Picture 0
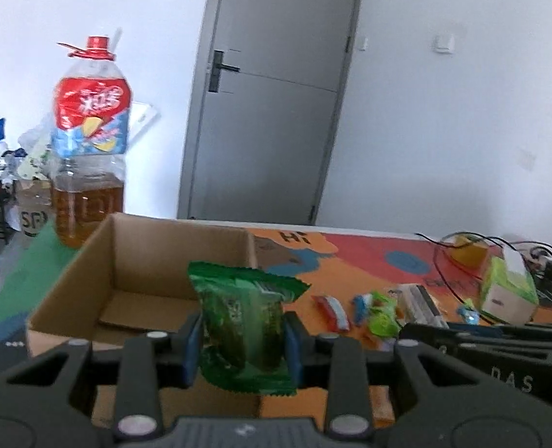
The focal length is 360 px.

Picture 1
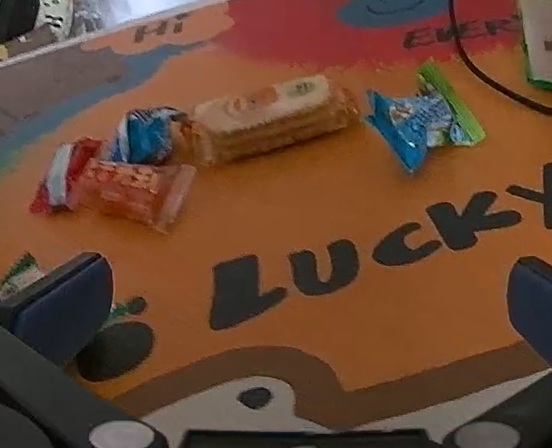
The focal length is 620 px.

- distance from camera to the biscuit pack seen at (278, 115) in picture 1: 32.9 centimetres.
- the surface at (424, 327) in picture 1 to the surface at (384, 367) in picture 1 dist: 2.3 centimetres.
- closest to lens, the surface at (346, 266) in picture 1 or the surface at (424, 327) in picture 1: The surface at (424, 327) in picture 1.
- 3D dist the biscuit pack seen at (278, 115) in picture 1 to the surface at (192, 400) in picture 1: 16.4 centimetres.
